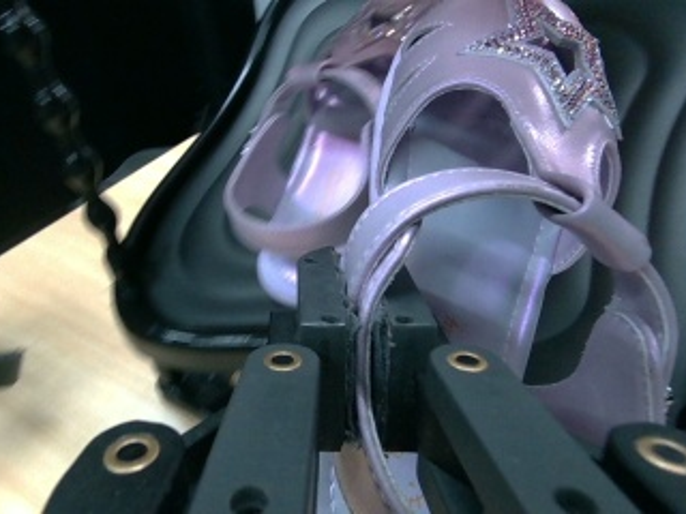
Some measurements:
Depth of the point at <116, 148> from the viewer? 158.7 cm.
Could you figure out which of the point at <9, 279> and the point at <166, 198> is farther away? The point at <9, 279>.
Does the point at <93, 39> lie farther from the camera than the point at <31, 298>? Yes.
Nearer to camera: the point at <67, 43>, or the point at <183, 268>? The point at <183, 268>.
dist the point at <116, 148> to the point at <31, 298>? 137.0 cm.
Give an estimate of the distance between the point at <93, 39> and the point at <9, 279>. 126.5 cm.
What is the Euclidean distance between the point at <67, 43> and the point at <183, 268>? 148.3 cm.
